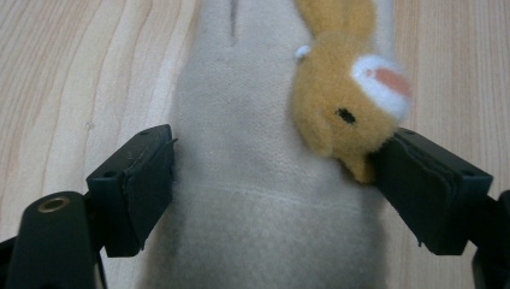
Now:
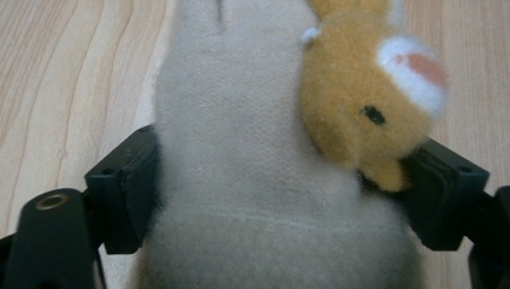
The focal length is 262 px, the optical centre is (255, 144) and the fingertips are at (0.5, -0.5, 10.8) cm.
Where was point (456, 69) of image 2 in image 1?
[427, 69]
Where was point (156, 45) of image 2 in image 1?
[172, 36]
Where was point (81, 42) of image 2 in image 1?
[106, 31]
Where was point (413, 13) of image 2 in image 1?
[394, 21]
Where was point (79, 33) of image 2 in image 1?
[105, 23]
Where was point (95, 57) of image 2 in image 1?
[118, 44]
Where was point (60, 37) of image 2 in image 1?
[88, 26]
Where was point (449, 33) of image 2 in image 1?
[423, 39]
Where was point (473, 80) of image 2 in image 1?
[441, 79]
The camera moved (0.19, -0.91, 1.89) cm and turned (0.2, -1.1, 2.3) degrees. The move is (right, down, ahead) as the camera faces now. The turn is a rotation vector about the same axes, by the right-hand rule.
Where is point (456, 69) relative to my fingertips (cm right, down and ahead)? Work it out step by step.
Same point in image 1: (427, 69)
Lens distortion: small
Corrected for the turn = (427, 69) rotated by (-0.2, 1.1, -2.3) degrees = (431, 62)
Parallax in x = 431 - 456 = -25 px
Pixels from centre = 431 - 255 = 176 px
Depth = (focal length · move right - pixels from centre · move ahead) / parallax = (262 · 0.19 - 176 · 1.89) / (-25) = (49.78 - 332.64) / (-25) = -282.86 / (-25) = 11.3 cm
Right of the camera = (x - centre x) · depth / focal length = (456 - 255) · 11.3 / 262 = 8.7 cm
Down from the camera = (y - centre y) · depth / focal length = (69 - 144) · 11.3 / 262 = -3.2 cm
From the fingertips = (right, down, depth) - fingertips = (8.7, -3.2, 11.3) - (0.5, -0.5, 10.8) = (8.2, -2.7, 0.5) cm
Would closing now pinch that exact spot? no
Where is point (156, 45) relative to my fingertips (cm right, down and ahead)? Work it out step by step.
Same point in image 1: (172, 36)
Lens distortion: small
Corrected for the turn = (172, 36) rotated by (-0.2, 1.1, -2.3) degrees = (173, 41)
Parallax in x = 173 - 156 = 17 px
Pixels from centre = 173 - 255 = -82 px
Depth = (focal length · move right - pixels from centre · move ahead) / parallax = (262 · 0.19 - (-82) · 1.89) / 17 = (49.78 - (-154.98)) / 17 = 204.76 / 17 = 12.0 cm
Right of the camera = (x - centre x) · depth / focal length = (156 - 255) · 12.0 / 262 = -4.5 cm
Down from the camera = (y - centre y) · depth / focal length = (45 - 144) · 12.0 / 262 = -4.5 cm
From the fingertips = (right, down, depth) - fingertips = (-4.5, -4.5, 12.0) - (0.5, -0.5, 10.8) = (-5.0, -4.0, 1.2) cm
Would closing now pinch that exact spot? no
